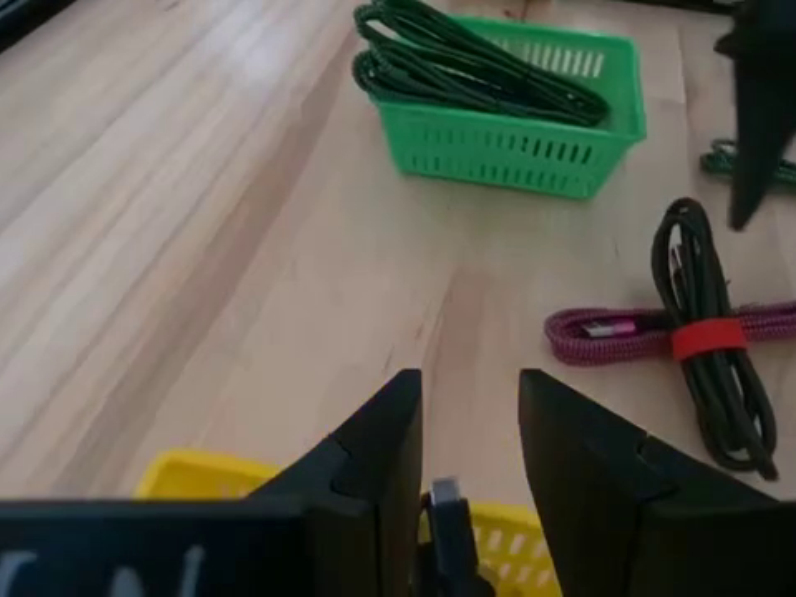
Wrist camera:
[request] Would the part of the yellow basket located at (186,475) survive a crop that discards the left half of the image?
[reply] no
[request] Which way, right or left, is the correct direction to pan the camera to centre the green basket located at (551,158)?
[reply] right
